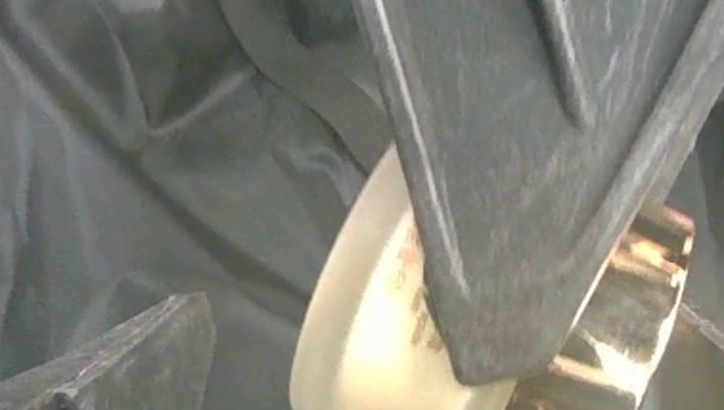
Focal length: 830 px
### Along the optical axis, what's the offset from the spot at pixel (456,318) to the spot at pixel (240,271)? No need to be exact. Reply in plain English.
My estimate is 18 cm.

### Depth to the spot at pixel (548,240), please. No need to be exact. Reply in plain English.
Its depth is about 10 cm.

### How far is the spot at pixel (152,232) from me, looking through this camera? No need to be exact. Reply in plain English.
Estimated at 26 cm.

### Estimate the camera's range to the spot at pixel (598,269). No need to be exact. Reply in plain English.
Somewhere near 10 cm.

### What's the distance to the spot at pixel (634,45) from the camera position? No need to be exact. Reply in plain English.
Around 10 cm.

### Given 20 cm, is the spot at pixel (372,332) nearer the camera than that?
Yes

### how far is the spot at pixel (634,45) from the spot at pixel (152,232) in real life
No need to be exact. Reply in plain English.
Straight line: 19 cm.

